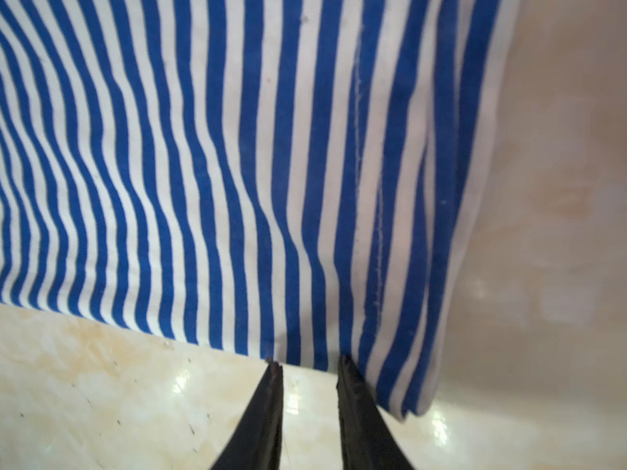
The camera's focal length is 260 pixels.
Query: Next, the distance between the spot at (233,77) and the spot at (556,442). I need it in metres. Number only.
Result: 0.147
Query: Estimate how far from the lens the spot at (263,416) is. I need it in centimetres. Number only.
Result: 7.1
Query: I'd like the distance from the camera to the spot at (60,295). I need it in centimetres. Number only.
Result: 11.8
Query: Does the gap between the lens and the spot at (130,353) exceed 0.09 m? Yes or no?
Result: yes
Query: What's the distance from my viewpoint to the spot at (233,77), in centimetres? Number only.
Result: 7.5
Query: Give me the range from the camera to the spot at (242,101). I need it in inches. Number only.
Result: 3.0
